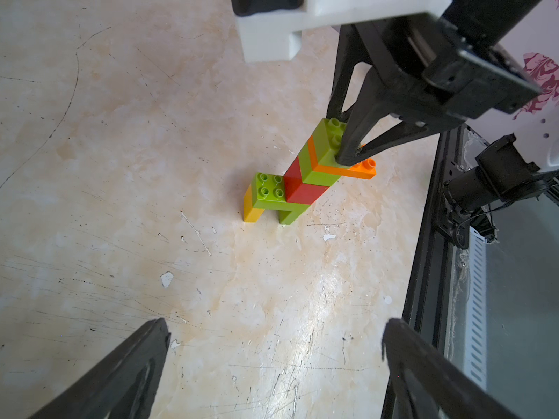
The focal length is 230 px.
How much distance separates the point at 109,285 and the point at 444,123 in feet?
0.94

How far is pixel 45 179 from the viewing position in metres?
0.22

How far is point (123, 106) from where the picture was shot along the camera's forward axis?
0.931 feet

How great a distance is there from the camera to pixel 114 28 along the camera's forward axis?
327mm

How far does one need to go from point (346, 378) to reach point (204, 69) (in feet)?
1.44

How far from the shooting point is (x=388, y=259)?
350 millimetres

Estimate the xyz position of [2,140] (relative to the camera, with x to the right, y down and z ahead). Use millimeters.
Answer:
(-276, -64, 219)

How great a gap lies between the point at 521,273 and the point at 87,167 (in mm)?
705

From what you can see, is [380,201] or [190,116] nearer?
[190,116]

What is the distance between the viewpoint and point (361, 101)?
14.3 centimetres

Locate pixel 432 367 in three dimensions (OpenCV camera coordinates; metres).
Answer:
(0.044, 0.043, 0.071)

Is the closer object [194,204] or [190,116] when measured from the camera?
[194,204]

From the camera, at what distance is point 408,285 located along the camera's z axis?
0.35m

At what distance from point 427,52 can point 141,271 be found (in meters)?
0.26

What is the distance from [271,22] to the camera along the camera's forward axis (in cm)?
9.8

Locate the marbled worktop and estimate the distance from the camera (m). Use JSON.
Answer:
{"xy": [96, 145], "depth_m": 0.252}

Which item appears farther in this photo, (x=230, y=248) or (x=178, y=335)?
(x=230, y=248)

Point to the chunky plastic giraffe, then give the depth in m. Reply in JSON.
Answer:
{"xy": [299, 183], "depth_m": 0.224}

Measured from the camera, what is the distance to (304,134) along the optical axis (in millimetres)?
390
